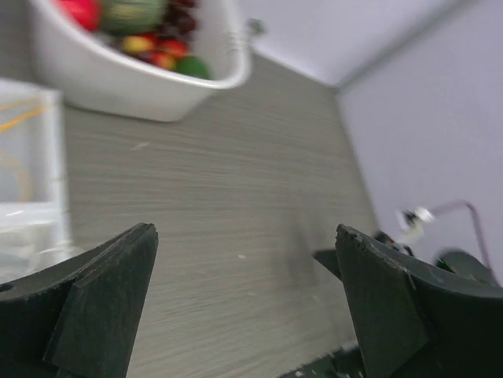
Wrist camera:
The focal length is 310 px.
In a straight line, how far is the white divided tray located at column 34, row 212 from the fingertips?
Looks like 236 mm.
